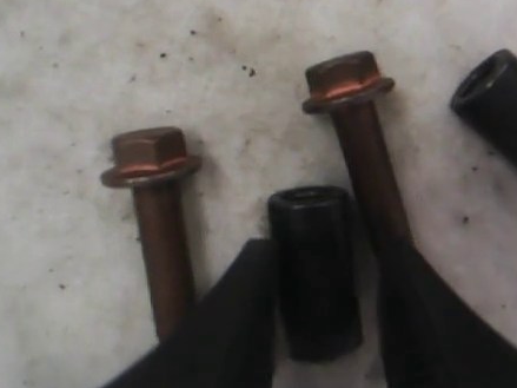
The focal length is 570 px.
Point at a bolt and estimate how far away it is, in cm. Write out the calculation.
Position in the image: (153, 158)
Edge pixels: (137, 131), (194, 288)
Apparent size = sqrt((194 - 137)^2 + (288 - 131)^2) = 167 px
True size: about 3.6 cm
Distance from the camera = focal length * true size / apparent size = 570 * 3.6 / 167 = 12.3 cm
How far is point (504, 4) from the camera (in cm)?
13.2
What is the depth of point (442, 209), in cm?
13.4
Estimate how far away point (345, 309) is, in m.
0.119
